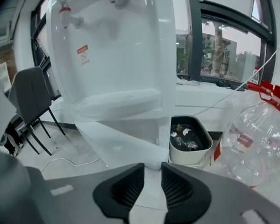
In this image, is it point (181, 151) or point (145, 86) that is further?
point (181, 151)

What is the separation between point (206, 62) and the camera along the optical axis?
0.603m

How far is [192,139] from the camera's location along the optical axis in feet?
1.260

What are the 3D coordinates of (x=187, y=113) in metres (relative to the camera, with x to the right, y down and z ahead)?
(0.293, 0.006, 0.472)

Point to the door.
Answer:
(114, 141)

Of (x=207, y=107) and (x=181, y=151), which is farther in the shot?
(x=207, y=107)

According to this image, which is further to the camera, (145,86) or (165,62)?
(145,86)

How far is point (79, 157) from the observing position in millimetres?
574

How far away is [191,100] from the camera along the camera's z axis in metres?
0.431

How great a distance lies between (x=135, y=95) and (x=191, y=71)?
631mm

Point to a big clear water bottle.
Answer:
(258, 141)

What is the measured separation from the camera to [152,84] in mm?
176

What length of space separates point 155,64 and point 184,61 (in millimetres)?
662

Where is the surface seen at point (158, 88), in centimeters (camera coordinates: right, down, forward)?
(3.7, -4.9, 16.6)

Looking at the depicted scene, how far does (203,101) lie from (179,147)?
0.303 meters

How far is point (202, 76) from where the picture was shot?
1.866 feet

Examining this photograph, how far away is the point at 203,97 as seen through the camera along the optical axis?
1.309 feet

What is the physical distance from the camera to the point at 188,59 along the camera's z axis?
1.820 feet

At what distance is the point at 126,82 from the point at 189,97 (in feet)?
1.290

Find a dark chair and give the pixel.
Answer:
(27,104)

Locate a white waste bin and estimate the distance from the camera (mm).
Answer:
(188,137), 403 mm

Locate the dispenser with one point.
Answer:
[114,46]
